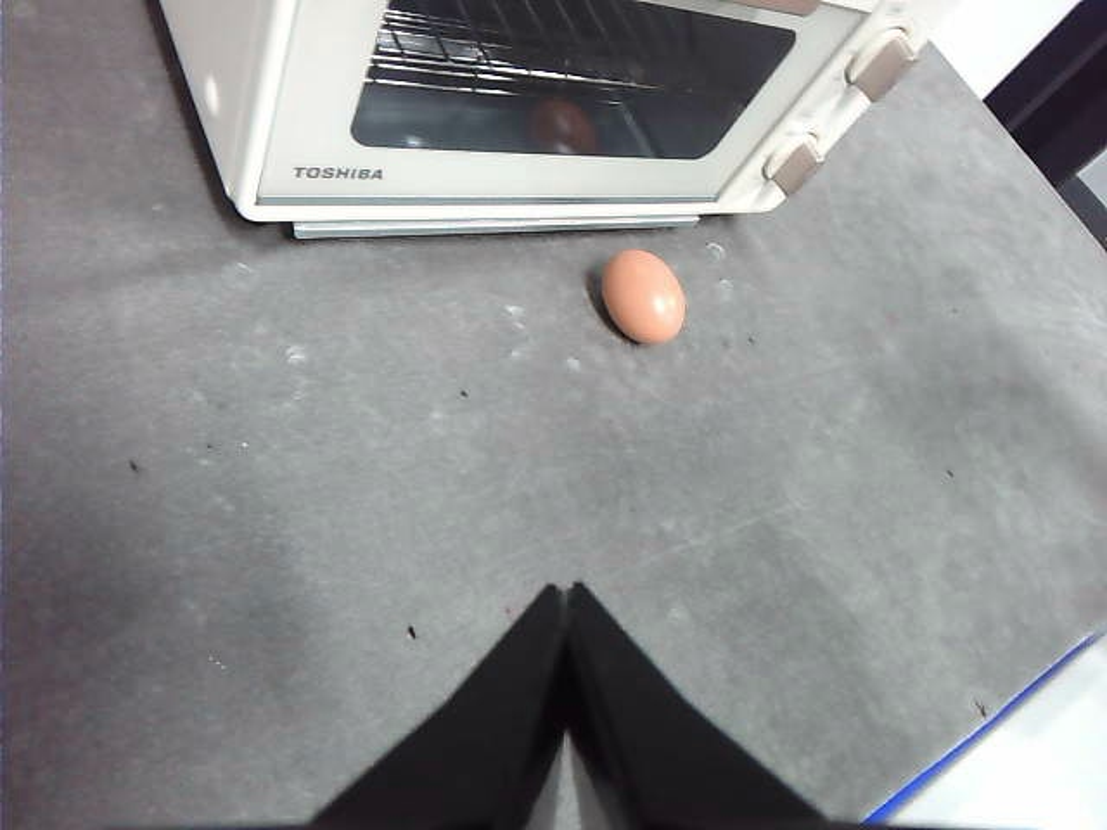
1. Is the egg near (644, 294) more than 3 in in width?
nope
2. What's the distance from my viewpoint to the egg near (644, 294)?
roughly 44.6 cm
